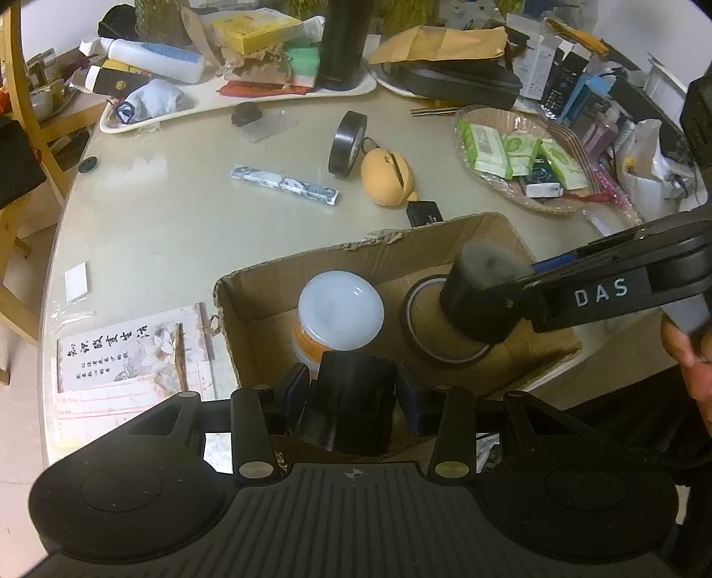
Quick sanity check: the spot at pixel x=455, y=428 more than 20 centimeters out from the camera? Format: JSON
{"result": false}
Depth estimate for the spot at pixel x=199, y=97, please. Report lengths in cm. Format: JSON
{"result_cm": 38.6}
When you look at this picture and think about how far things are from the camera, which would you say is nearer, the spot at pixel x=223, y=340 or the spot at pixel x=362, y=18? Format: JSON
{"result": "spot at pixel x=223, y=340"}
how much deeper in the frame is the spot at pixel x=557, y=96 than the spot at pixel x=430, y=36
Report lengths in cm. Format: JSON
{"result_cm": 12.1}
